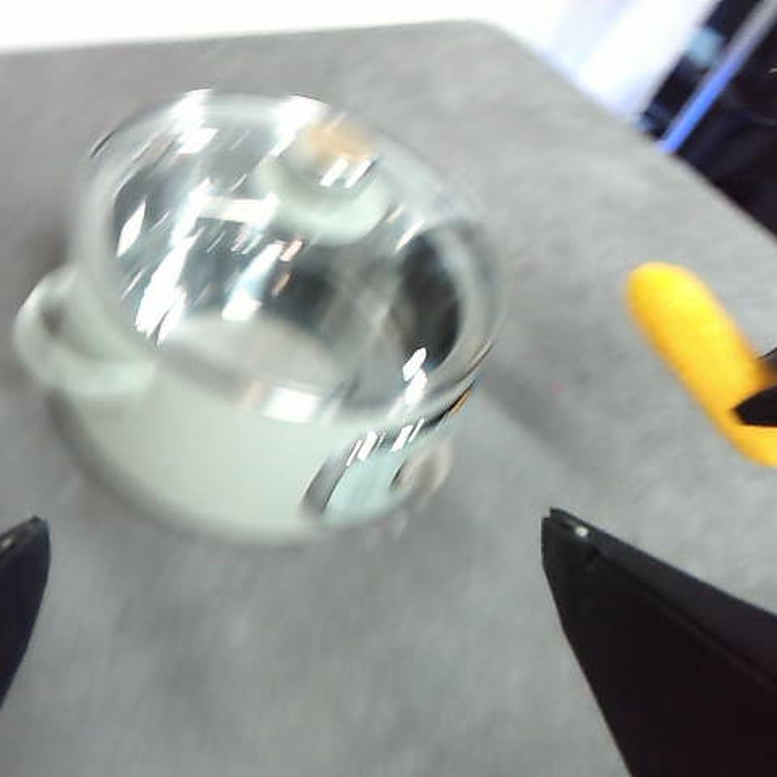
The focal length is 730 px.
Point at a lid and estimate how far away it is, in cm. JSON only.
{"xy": [290, 319], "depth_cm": 52.4}
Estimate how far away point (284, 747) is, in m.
0.368
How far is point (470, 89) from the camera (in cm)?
88.9
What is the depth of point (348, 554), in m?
0.447
